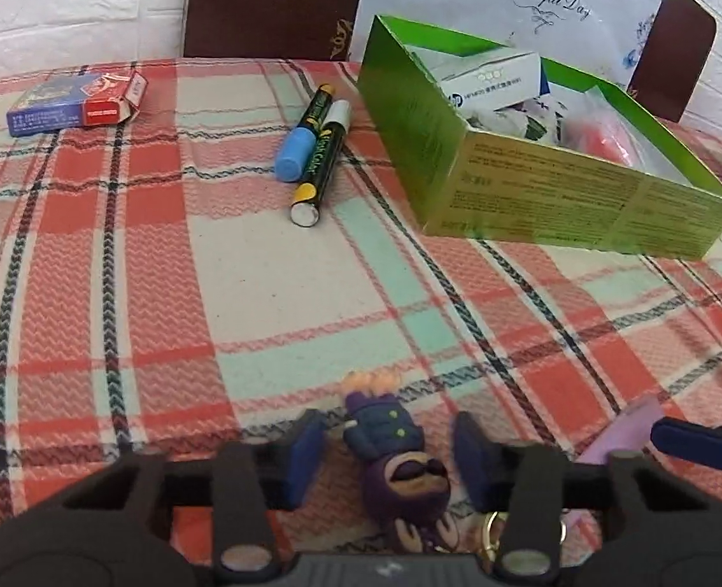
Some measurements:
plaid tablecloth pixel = column 144, row 284
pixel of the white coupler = Not in the image
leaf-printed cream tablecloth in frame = No
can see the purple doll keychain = Yes
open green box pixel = column 557, row 154
